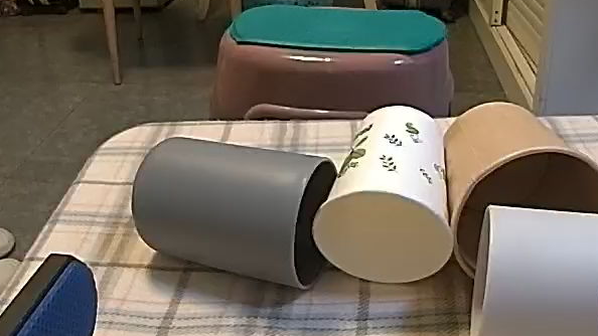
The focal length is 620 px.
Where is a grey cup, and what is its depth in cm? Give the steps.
Pixel: (228, 207)
Opposite edges: (224, 270), (241, 145)
Size in the image = sqrt((241 - 224)^2 + (270 - 145)^2) = 126 px
Actual size ≈ 6.7 cm
Distance = focal length * actual size / size in the image = 620 * 6.7 / 126 = 33.0 cm
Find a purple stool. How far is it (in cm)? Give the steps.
Pixel: (289, 62)
Opposite edges: (217, 62), (447, 59)
Size in the image = sqrt((447 - 217)^2 + (62 - 59)^2) = 230 px
Actual size ≈ 31.7 cm
Distance = focal length * actual size / size in the image = 620 * 31.7 / 230 = 85.5 cm
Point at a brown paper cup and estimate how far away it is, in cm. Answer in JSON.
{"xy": [501, 153], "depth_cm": 30.1}
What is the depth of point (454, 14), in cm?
250.9
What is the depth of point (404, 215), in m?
0.300
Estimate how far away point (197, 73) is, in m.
1.982
